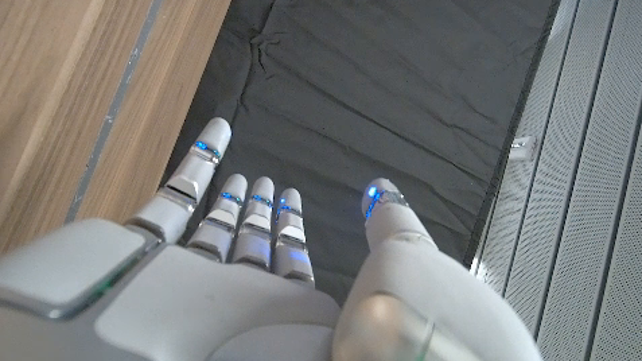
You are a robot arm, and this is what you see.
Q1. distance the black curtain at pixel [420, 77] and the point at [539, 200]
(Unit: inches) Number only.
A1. 47.9

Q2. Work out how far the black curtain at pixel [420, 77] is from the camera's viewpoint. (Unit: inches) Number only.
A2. 32.7

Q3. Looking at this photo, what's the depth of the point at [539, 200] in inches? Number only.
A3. 63.4

